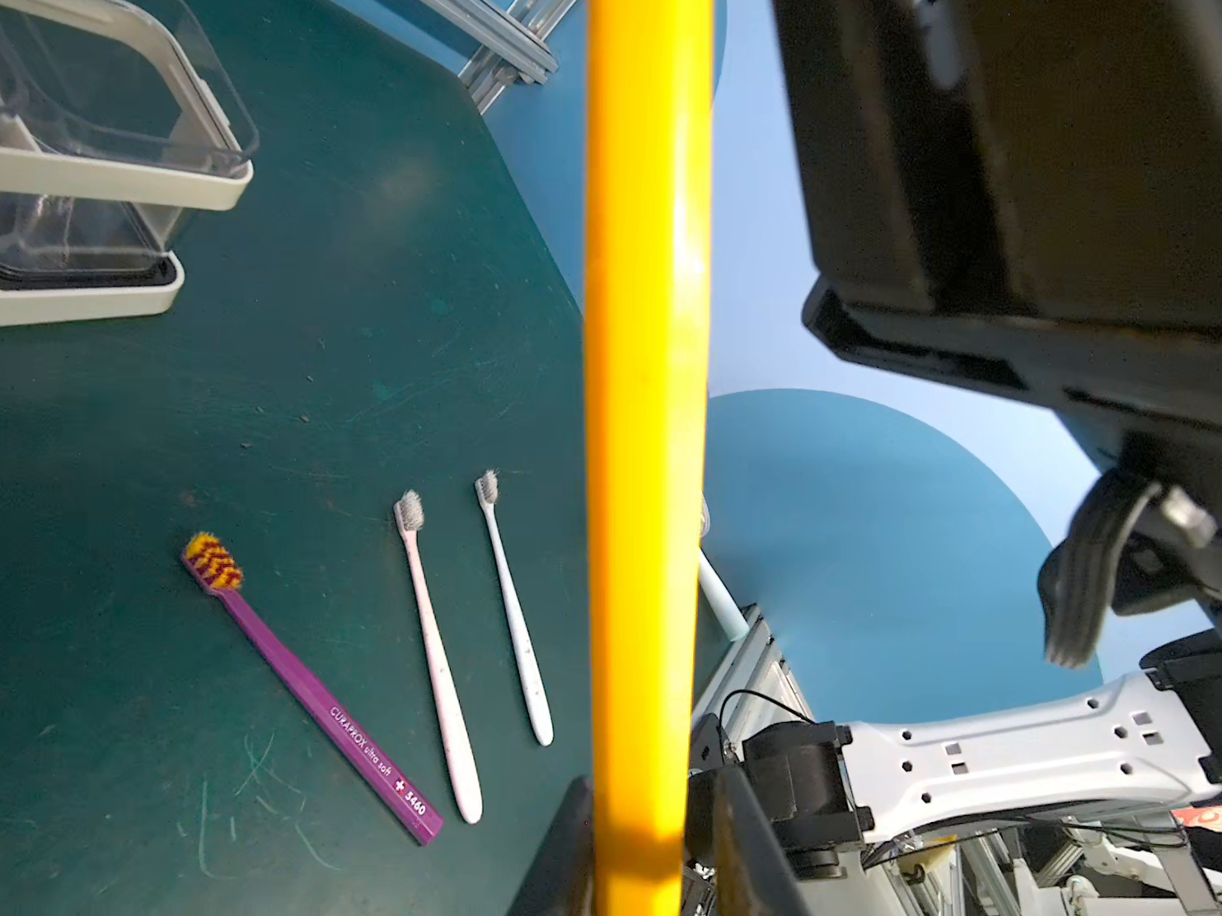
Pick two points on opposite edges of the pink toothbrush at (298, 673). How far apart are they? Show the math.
Actual size ≈ 17.6 cm
Edges: (191, 539), (432, 840)
Apparent size = √((432 - 191)² + (840 - 539)²) = 386 px
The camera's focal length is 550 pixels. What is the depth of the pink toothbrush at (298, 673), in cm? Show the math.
Depth = focal length × actual size / apparent size = 550 × 17.6 / 386 = 25.1 cm
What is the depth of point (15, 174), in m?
0.18
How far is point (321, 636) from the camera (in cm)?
28.2
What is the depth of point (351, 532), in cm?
31.7
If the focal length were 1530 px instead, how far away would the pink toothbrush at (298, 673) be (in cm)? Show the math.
Depth = focal length × actual size / apparent size = 1530 × 17.6 / 386 = 69.8 cm
